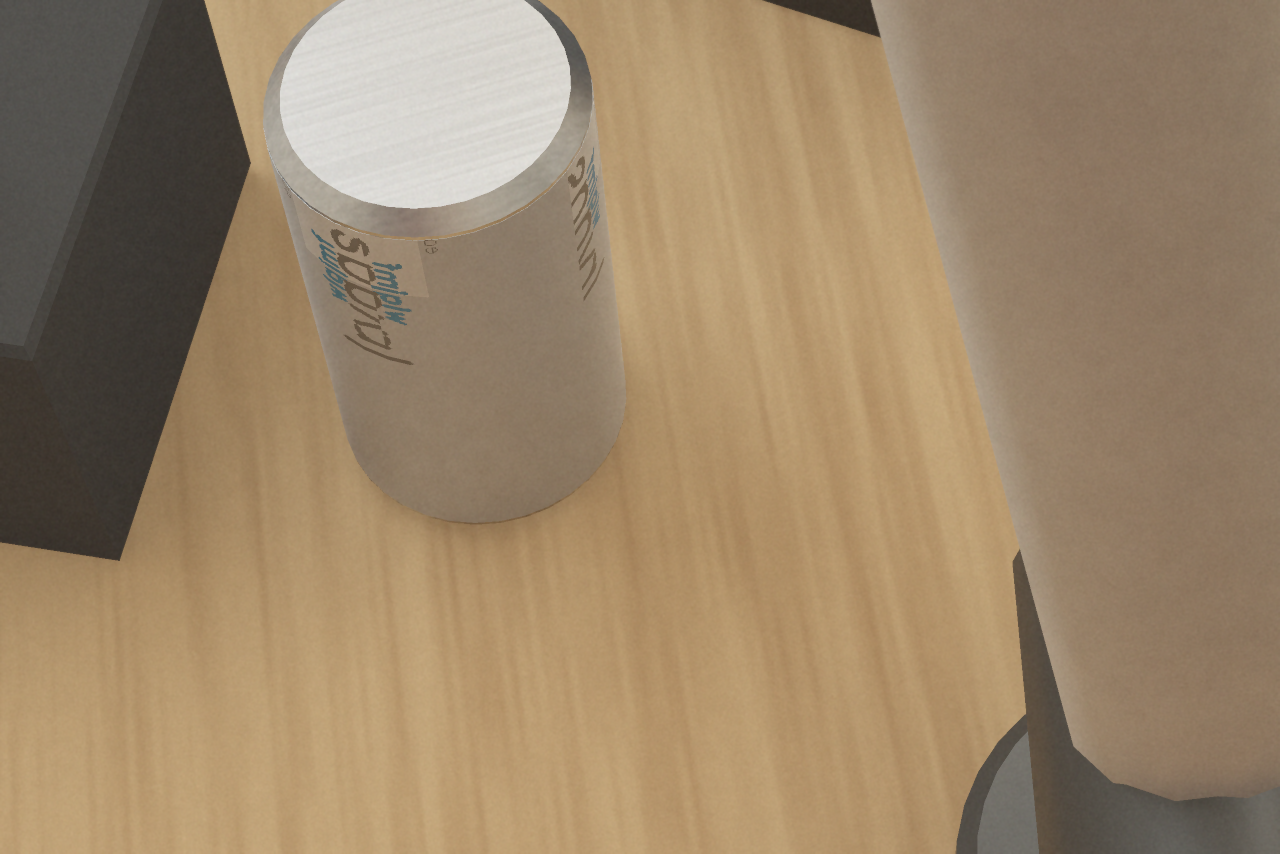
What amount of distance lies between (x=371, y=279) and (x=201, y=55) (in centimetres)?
11.6

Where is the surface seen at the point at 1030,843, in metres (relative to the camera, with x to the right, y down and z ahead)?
(0.078, 0.083, 0.575)

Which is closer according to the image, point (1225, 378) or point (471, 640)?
point (1225, 378)

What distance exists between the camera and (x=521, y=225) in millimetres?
564

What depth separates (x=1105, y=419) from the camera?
37.6cm

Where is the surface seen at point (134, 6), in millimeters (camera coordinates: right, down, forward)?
(-110, -92, 629)

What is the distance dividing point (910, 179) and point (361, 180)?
0.187m

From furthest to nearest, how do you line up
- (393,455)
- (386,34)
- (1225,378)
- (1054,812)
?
(393,455), (386,34), (1054,812), (1225,378)

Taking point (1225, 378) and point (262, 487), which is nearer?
point (1225, 378)

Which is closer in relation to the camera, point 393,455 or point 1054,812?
point 1054,812

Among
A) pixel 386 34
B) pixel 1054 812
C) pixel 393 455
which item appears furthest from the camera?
pixel 393 455

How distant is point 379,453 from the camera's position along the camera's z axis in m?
0.642

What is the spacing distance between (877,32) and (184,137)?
0.178 meters

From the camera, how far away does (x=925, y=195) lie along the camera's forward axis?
360 millimetres

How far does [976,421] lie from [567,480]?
3.79 inches

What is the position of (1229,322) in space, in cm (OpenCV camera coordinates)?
(7.3, -1.3, 35.8)

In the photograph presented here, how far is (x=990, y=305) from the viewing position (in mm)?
366

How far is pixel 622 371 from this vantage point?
2.156 feet

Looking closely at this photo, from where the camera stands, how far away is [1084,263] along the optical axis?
1.131 ft

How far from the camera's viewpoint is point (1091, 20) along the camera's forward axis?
30.5 cm

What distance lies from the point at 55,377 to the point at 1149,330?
305mm

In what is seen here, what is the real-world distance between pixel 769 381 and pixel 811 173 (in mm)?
61

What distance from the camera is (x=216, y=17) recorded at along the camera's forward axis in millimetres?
741
